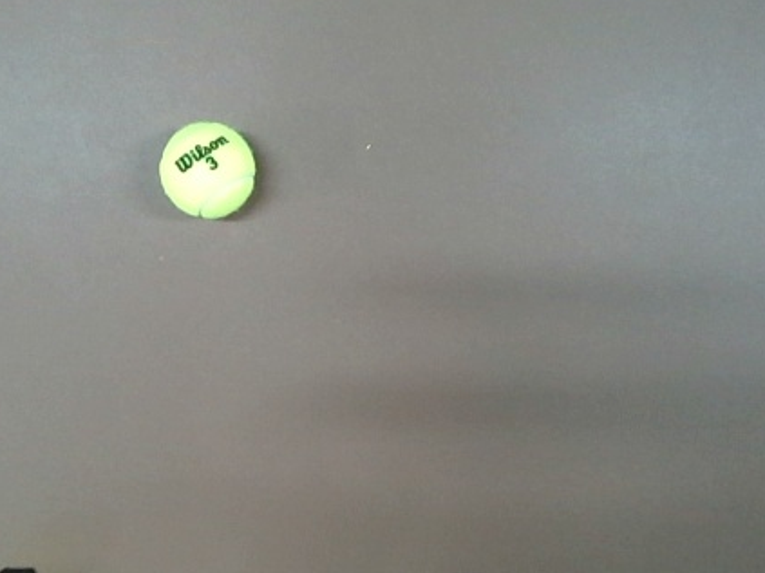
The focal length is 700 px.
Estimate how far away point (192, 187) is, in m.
0.49
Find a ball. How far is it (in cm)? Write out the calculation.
Position in the image: (205, 165)
Edge pixels: (207, 122), (207, 217)
Size in pixels = 217 − 122 = 95 px
True size ≈ 6.6 cm
Depth = focal length × true size / size in pixels = 700 × 6.6 / 95 = 48.6 cm
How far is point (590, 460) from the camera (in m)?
0.60
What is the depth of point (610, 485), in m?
0.60
